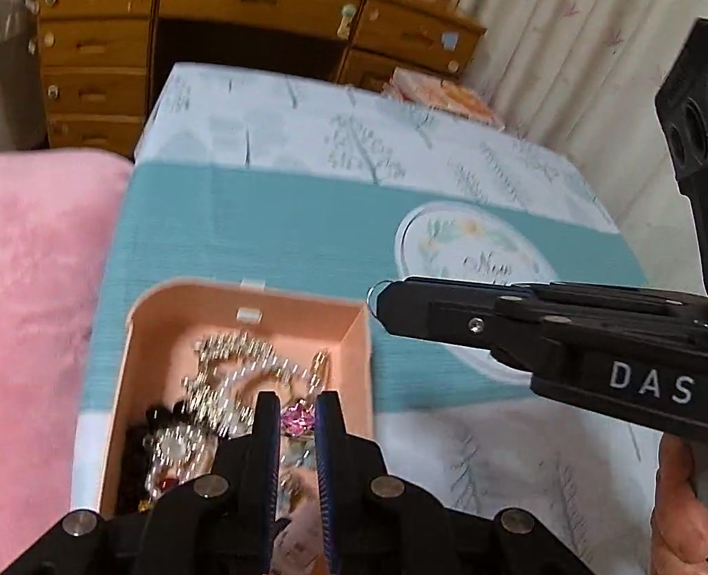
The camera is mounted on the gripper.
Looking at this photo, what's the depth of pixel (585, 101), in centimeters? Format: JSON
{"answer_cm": 73.7}
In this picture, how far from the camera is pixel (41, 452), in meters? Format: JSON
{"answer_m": 0.271}
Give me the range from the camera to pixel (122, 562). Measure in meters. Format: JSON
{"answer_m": 0.057}
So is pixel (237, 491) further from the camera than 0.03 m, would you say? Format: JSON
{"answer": true}
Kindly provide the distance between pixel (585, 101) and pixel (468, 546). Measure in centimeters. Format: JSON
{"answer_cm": 93.2}
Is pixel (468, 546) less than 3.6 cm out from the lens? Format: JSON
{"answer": false}
